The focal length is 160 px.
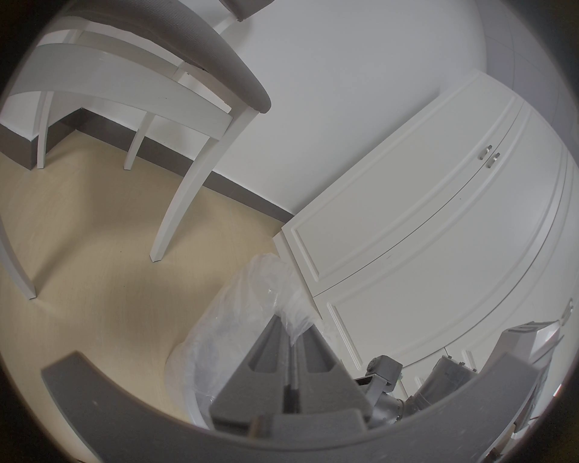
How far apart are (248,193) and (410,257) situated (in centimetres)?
80.6

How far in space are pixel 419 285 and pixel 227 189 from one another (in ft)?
3.010

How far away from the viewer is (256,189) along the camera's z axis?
0.830 metres

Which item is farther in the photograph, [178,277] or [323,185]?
[323,185]

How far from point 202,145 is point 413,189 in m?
0.856

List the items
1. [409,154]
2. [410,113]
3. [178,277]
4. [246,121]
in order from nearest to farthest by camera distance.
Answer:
[246,121], [178,277], [409,154], [410,113]

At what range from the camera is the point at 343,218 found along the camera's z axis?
0.645 meters

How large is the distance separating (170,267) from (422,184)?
882 millimetres

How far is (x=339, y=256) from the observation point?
616 millimetres

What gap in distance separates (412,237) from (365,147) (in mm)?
674

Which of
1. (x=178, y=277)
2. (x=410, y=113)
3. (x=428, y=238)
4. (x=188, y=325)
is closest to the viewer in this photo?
(x=188, y=325)

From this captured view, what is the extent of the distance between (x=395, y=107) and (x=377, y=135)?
212 mm

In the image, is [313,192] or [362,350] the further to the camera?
[313,192]

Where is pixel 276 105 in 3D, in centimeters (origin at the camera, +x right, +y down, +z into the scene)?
(-5.1, -51.0, 52.0)

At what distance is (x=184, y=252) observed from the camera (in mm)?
417

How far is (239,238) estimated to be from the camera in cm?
66.8

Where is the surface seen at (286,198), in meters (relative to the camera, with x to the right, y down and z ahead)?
(-0.015, -0.207, 0.977)

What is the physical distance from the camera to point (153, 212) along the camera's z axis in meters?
0.392

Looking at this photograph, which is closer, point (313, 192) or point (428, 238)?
point (428, 238)

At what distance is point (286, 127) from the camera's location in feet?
2.023

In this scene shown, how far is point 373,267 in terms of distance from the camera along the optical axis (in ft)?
1.715

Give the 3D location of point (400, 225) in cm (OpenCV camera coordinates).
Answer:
(41.1, -2.3, 49.5)

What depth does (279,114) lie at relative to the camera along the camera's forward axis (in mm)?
556
